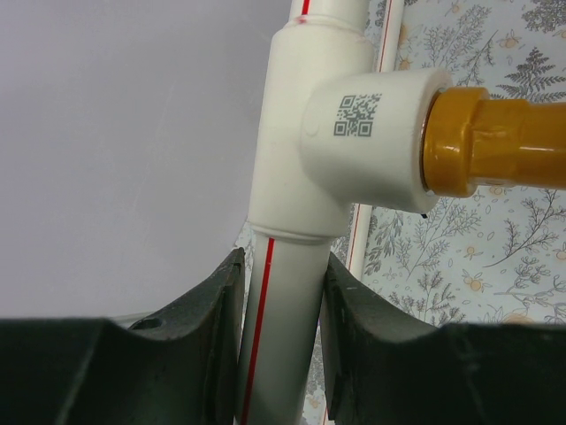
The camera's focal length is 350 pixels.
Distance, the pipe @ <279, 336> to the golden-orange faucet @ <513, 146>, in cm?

Around 8.4 centimeters, point to point.

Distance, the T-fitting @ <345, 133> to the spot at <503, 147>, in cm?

Around 3.7 centimeters, point to point.

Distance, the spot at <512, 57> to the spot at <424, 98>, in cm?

Around 43.0 centimeters, point to point.

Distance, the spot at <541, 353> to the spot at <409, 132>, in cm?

Around 5.9 centimeters, point to point.

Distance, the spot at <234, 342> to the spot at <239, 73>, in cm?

Around 50.4 centimeters, point to point.

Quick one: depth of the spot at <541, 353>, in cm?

3.2 centimeters from the camera.

